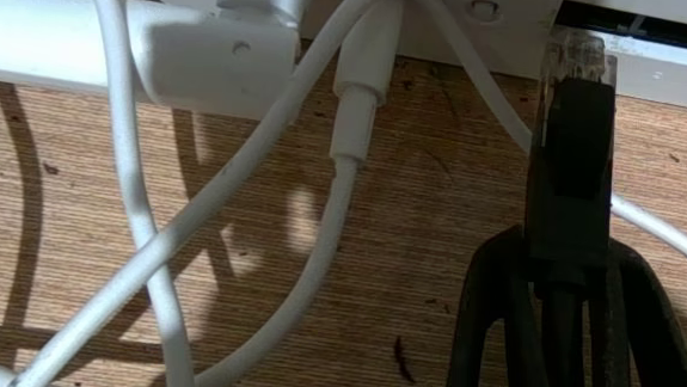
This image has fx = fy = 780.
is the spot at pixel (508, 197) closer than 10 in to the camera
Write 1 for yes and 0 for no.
1
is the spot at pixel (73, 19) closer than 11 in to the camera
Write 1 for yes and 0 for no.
1
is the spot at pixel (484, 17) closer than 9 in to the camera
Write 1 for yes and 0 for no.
1
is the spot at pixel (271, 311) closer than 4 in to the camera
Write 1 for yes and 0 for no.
0
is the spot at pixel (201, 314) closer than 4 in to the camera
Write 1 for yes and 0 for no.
0
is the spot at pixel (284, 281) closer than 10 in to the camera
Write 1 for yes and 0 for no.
1
